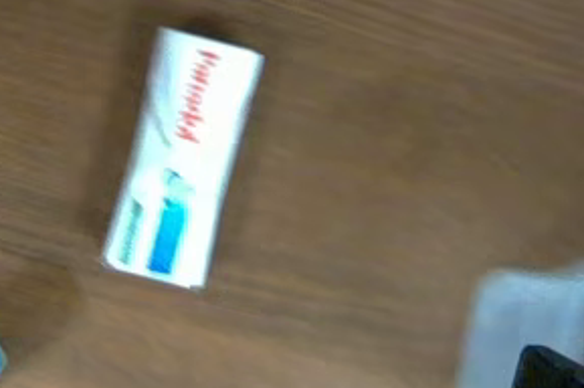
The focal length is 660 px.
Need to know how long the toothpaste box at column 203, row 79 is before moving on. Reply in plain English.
Around 12.2 cm, longest side.
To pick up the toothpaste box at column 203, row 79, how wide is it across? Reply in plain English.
I'd say 4.8 cm.
